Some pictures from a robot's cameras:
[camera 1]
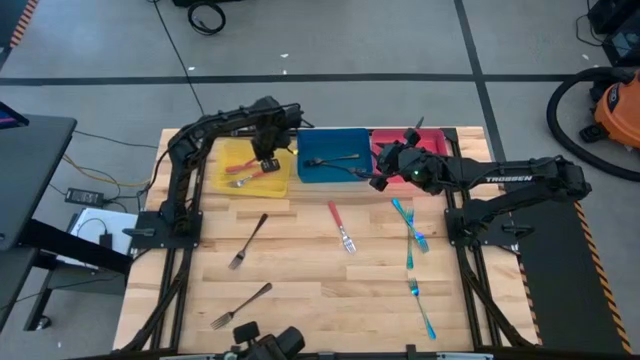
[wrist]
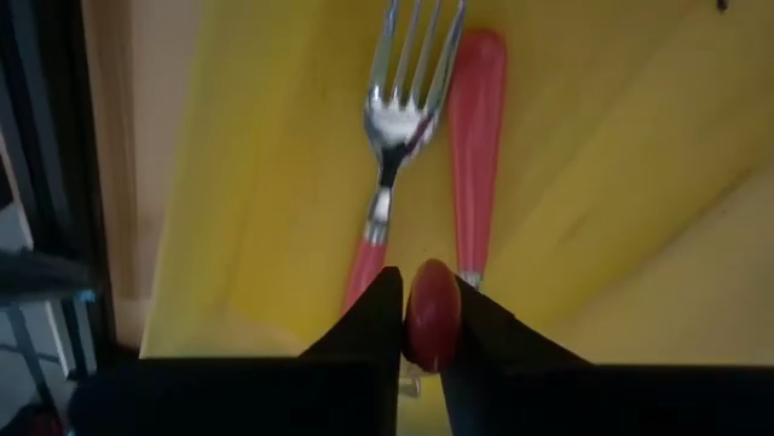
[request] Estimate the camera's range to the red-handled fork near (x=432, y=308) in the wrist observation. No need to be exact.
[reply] 8 cm from the camera.
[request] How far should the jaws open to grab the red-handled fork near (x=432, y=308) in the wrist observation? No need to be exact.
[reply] About 1 cm, judging by the image.
